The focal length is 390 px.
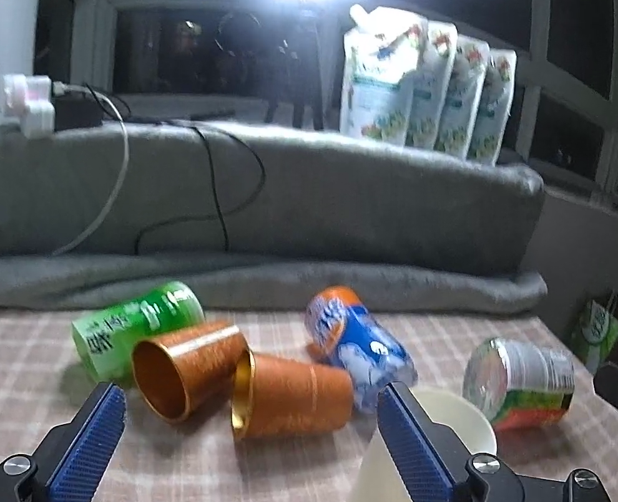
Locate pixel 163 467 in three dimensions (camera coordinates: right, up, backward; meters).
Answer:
(-0.103, -0.158, -0.235)

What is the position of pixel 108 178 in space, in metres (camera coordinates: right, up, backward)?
(-0.224, 0.087, -0.391)

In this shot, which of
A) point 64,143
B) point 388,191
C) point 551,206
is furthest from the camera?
point 551,206

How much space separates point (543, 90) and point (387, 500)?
1.709 meters

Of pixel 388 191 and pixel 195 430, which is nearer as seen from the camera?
pixel 195 430

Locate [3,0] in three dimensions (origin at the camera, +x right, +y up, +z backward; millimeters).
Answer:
(-461, 428, -371)

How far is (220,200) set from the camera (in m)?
0.435

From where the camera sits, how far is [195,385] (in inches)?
10.35

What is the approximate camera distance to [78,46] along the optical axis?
0.850 meters

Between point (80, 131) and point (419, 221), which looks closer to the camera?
point (80, 131)

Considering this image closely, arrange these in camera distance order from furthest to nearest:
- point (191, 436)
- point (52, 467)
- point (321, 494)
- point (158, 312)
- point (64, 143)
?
1. point (64, 143)
2. point (158, 312)
3. point (191, 436)
4. point (321, 494)
5. point (52, 467)

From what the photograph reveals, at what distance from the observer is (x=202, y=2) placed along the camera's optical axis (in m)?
0.932

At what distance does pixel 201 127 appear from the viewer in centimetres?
41.3

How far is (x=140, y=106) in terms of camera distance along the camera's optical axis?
1034mm

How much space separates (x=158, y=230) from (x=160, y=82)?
85.2cm

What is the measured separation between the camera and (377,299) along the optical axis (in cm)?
48.3

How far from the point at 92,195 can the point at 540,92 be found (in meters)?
1.676

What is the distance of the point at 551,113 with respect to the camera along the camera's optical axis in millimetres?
1387

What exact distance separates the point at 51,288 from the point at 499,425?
48.6cm

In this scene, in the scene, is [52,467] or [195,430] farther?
[195,430]

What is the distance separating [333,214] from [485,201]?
23.9 cm

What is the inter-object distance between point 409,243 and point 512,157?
1.201 m

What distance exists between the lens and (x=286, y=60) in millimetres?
466
